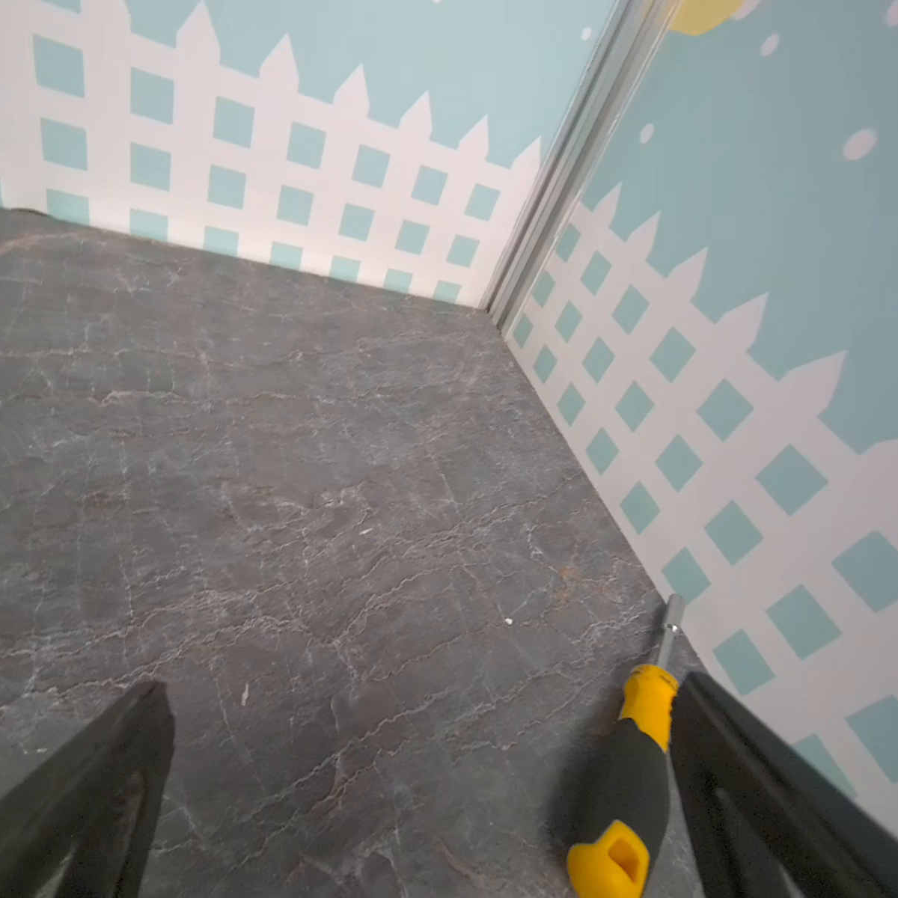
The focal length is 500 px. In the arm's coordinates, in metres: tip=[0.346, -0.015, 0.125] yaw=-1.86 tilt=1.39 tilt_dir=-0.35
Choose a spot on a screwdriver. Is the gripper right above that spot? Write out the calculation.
Screwdriver: pixel (628, 768)
Spot straight below the gripper: (291, 895)
Offset right in the picture ~ 0.132 m
Offset up in the picture ~ 0.046 m
Picture right, in the arm's axes = (cos(yaw), sin(yaw)) = (cos(-1.86), sin(-1.86)) = (-0.285, -0.958)
Picture up, in the arm's axes = (-sin(yaw), cos(yaw)) = (0.958, -0.285)
Move = offset right * picture right + offset up * picture up = 0.132 * (-0.285, -0.958) + 0.046 * (0.958, -0.285) = (0.006, -0.140) m
New position = tip + move = (0.346, -0.015) + (0.006, -0.140) = (0.352, -0.155) m
Distance to move = sqrt(0.006**2 + (-0.140)**2) = 0.140 m
Lined up (within 0.02 m)? 0.140 >= 0.02, so no
